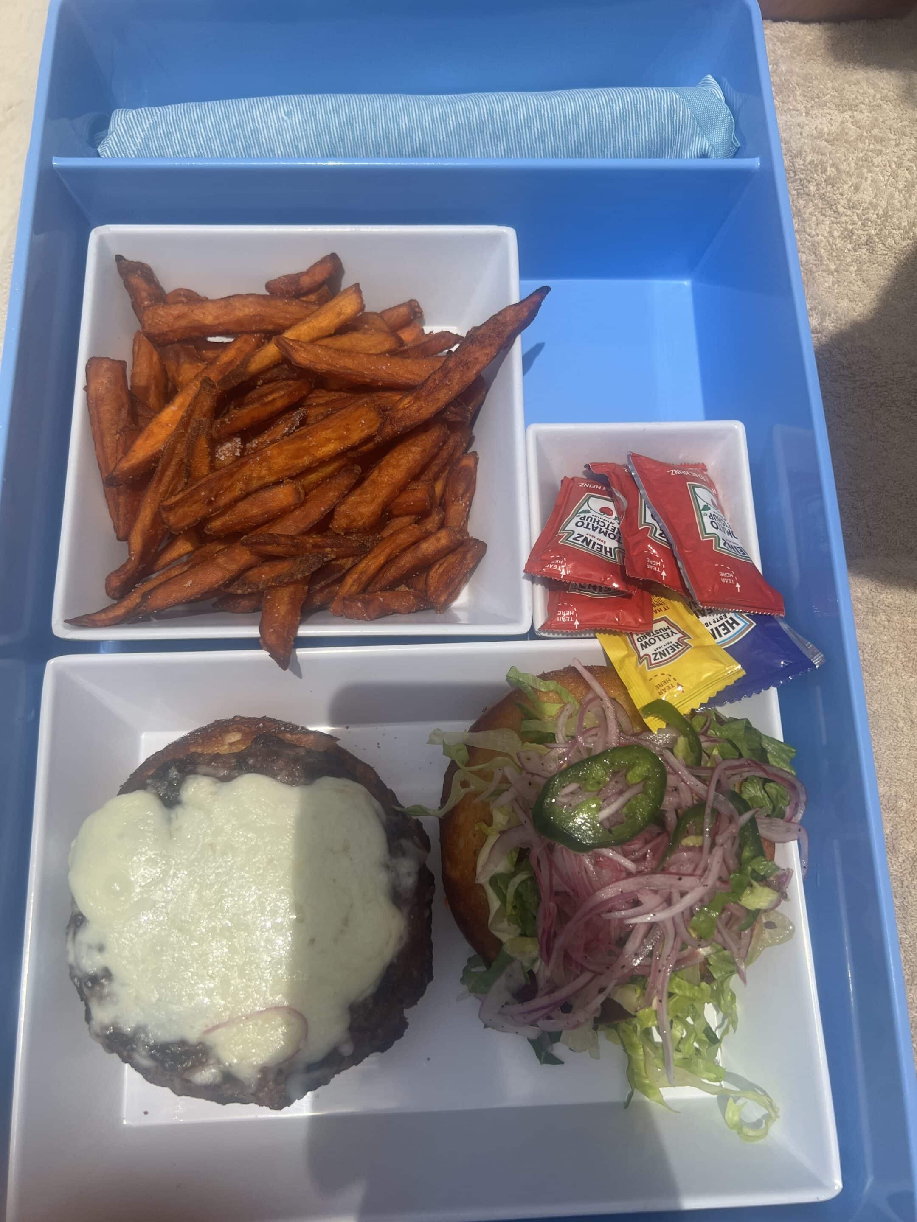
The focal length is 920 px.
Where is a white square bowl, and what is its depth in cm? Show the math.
Position in the image: (386, 280)
Opposite edges: (75, 419), (518, 386)
Size in the image = sqrt((518 - 75)^2 + (419 - 386)^2) = 444 px
Real size: about 15.3 cm
Distance from the camera = focal length * real size / size in the image = 920 * 15.3 / 444 = 31.7 cm
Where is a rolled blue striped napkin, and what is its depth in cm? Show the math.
Position in the image: (437, 125)
Opposite edges: (109, 130), (730, 120)
Size in the image = sqrt((730 - 109)^2 + (130 - 120)^2) = 621 px
Real size: about 24.2 cm
Distance from the camera = focal length * real size / size in the image = 920 * 24.2 / 621 = 35.9 cm
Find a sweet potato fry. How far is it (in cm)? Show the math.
Position in the image: (273, 464)
Opposite edges: (165, 518), (381, 413)
Size in the image = sqrt((381 - 165)^2 + (518 - 413)^2) = 240 px
Real size: about 7.2 cm
Distance from the camera = focal length * real size / size in the image = 920 * 7.2 / 240 = 27.6 cm
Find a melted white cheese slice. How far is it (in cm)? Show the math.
Position in the image: (236, 915)
Opposite edges: (85, 915), (400, 913)
Size in the image = sqrt((400 - 85)^2 + (915 - 913)^2) = 315 px
Real size: about 8.9 cm
Distance from the camera = focal length * real size / size in the image = 920 * 8.9 / 315 = 26.0 cm
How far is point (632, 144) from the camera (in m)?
0.363
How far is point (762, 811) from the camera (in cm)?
27.5
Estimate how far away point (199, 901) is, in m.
0.257
